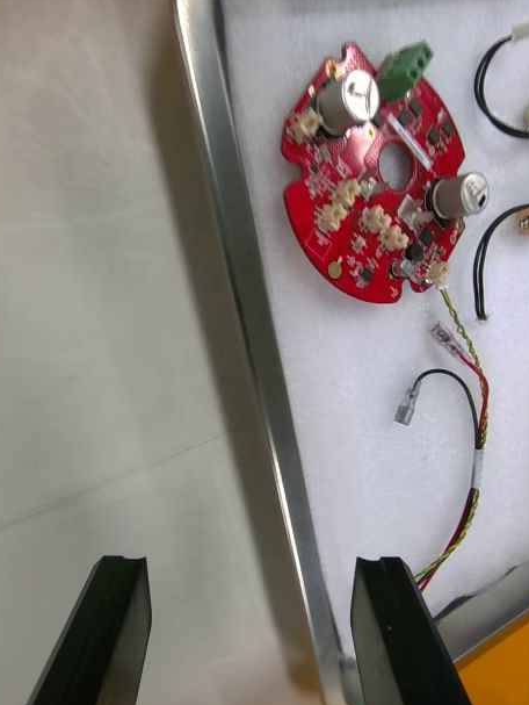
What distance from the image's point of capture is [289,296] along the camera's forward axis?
188 mm

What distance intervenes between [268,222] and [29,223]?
84mm

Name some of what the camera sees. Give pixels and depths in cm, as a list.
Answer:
- metal tray [248,324]: 16.7 cm
- round red circuit board [374,173]: 18.3 cm

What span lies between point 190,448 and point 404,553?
0.501ft

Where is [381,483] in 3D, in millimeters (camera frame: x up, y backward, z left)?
(-68, -239, -60)

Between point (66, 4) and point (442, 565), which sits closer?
point (66, 4)

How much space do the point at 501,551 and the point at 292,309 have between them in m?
0.233

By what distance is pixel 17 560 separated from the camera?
0.163 metres

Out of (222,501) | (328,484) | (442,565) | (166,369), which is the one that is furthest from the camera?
(442,565)

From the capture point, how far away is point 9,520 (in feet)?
0.518

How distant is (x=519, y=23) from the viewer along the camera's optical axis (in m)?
0.202

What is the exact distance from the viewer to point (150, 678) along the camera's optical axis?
0.204 meters

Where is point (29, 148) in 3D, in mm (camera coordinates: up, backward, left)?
(62, -136, 72)

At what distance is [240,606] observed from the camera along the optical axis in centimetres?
22.0

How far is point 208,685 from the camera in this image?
0.223 meters

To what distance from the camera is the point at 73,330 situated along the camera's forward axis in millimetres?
155

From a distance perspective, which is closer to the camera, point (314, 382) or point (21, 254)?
point (21, 254)

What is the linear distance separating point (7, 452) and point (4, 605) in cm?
6.1
